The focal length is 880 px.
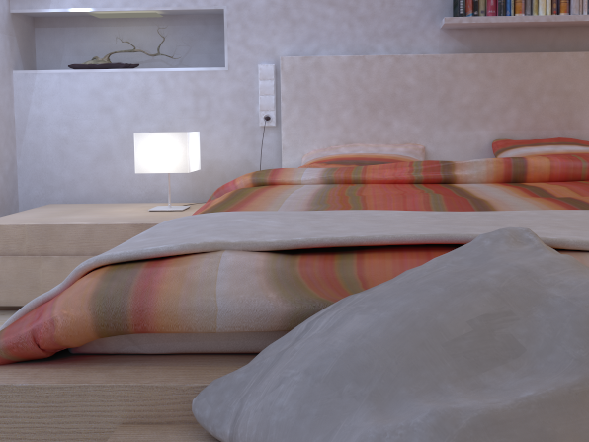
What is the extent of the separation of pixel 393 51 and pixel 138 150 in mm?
1273

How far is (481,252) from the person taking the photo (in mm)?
1172

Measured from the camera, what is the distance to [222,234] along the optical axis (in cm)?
138

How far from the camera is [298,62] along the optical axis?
3.98 m

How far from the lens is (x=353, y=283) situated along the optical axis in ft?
4.01

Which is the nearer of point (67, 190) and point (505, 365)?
point (505, 365)

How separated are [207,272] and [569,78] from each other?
3.04 meters

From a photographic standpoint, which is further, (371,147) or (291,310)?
(371,147)

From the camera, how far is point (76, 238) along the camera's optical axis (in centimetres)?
329

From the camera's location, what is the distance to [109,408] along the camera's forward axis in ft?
3.79

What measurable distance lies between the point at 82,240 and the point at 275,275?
85.9 inches

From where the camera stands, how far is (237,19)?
4.08 m

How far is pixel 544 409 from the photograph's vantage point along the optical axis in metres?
0.86

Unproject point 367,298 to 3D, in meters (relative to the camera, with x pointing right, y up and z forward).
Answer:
(0.09, -0.10, 1.11)

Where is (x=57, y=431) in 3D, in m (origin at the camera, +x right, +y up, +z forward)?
(-0.31, -0.27, 1.16)

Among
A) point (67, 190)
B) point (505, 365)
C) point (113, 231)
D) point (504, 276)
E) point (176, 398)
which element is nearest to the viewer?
point (505, 365)

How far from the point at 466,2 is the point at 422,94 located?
45 centimetres

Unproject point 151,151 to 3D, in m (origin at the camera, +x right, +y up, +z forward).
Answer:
(-0.59, 0.29, 3.64)

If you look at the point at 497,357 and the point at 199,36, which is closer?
the point at 497,357

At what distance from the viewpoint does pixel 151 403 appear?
3.77ft

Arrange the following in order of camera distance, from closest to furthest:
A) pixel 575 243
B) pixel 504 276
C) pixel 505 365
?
pixel 505 365, pixel 504 276, pixel 575 243

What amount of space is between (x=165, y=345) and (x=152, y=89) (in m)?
3.02
